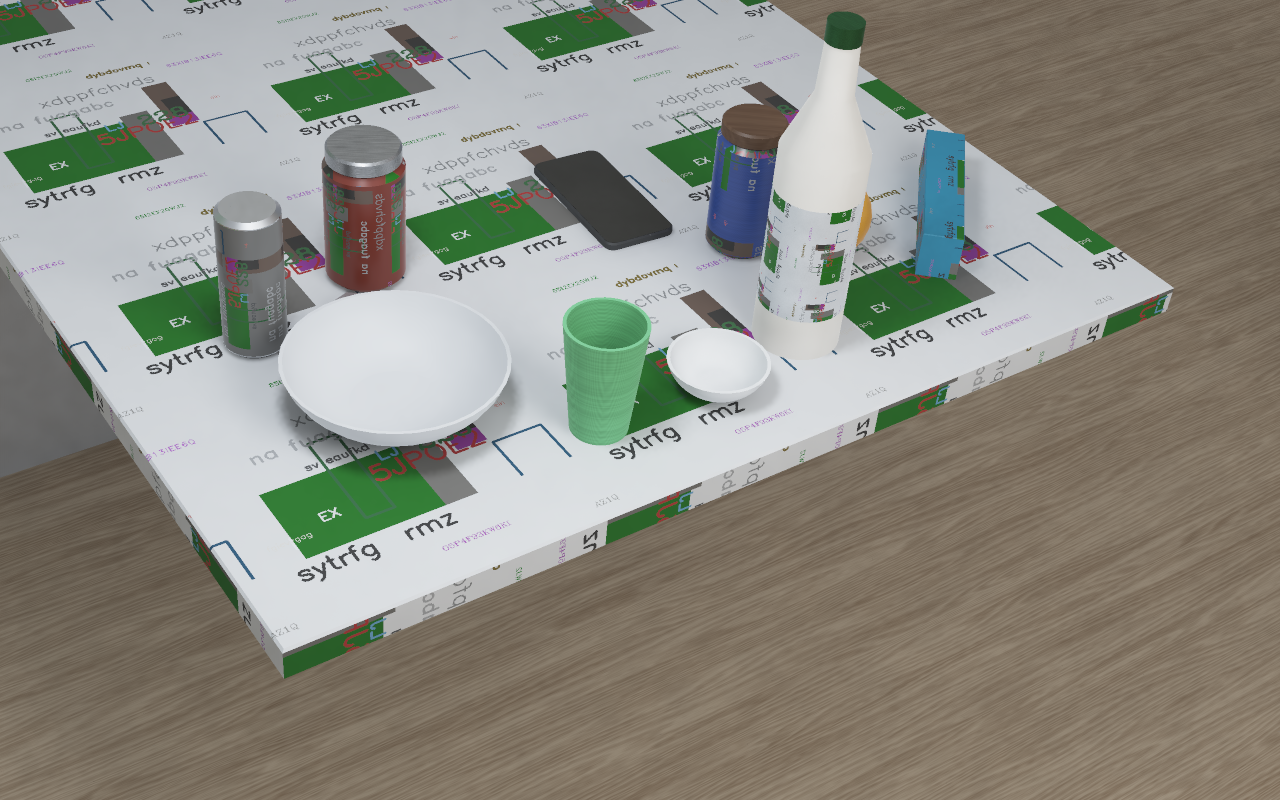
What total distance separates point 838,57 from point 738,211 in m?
0.255

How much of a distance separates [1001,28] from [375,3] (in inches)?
72.94

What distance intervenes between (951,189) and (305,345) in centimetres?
62.3

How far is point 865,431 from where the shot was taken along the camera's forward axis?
1550mm

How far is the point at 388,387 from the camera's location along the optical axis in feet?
4.937

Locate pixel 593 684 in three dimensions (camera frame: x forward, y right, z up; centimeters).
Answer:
(219.3, -5.5, -33.6)

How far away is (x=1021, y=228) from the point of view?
176.7 centimetres

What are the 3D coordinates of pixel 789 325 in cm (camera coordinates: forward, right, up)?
(156.1, 12.6, 6.3)

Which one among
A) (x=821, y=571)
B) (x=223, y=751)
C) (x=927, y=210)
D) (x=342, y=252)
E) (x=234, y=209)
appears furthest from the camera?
(x=821, y=571)

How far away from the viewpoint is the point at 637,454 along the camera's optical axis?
147.1cm

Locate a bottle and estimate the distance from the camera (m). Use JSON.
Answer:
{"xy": [815, 207], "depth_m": 1.484}

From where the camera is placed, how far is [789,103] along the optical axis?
191.4 centimetres

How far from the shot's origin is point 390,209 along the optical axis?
5.114 ft

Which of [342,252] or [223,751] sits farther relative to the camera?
[223,751]

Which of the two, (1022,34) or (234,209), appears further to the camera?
(1022,34)

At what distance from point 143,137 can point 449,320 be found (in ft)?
1.426

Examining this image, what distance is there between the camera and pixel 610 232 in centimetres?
169.3

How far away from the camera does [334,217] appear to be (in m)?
1.561

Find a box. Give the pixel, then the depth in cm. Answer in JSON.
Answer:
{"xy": [941, 205], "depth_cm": 170.3}
